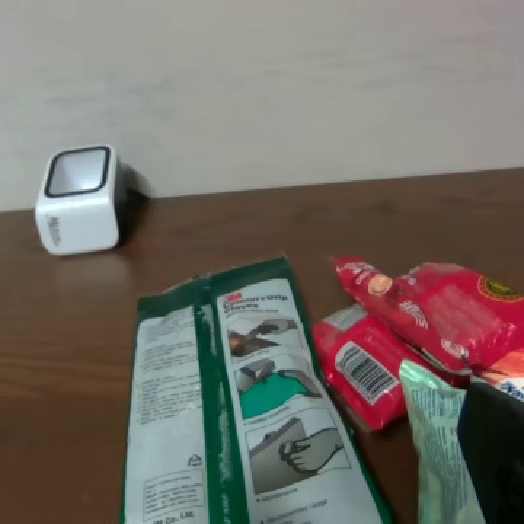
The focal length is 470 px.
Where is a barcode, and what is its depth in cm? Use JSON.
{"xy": [370, 379], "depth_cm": 27.7}
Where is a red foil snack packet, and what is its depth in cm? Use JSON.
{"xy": [360, 350], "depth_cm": 29.3}
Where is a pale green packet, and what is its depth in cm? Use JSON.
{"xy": [451, 488], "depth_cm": 20.7}
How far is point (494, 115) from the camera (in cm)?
54.0
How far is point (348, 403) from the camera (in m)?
0.294
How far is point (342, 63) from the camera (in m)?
0.528
